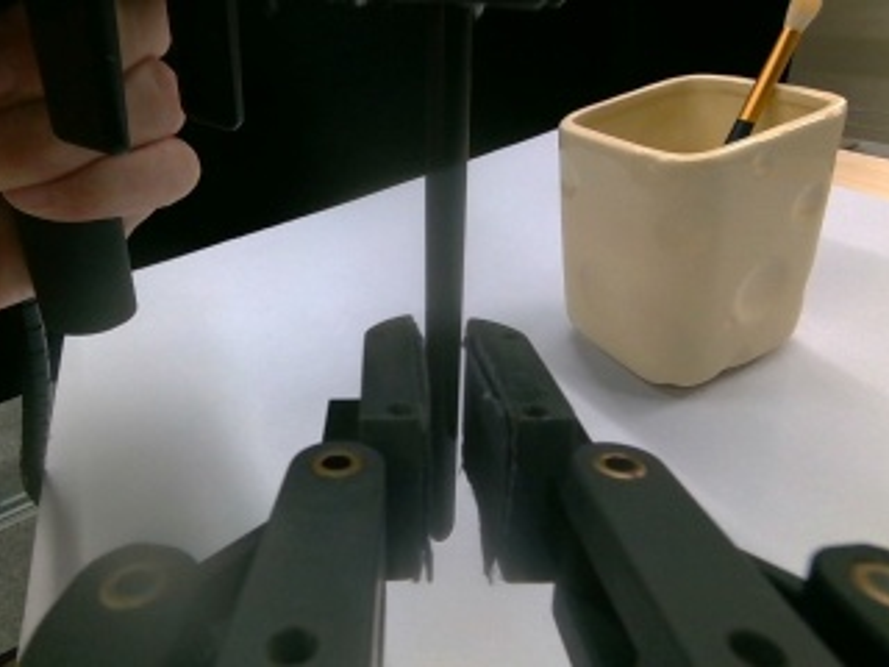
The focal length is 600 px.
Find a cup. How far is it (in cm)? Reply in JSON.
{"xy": [690, 212], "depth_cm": 21.4}
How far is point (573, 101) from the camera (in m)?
0.889
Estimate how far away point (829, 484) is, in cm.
21.5
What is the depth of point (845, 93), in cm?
128.1
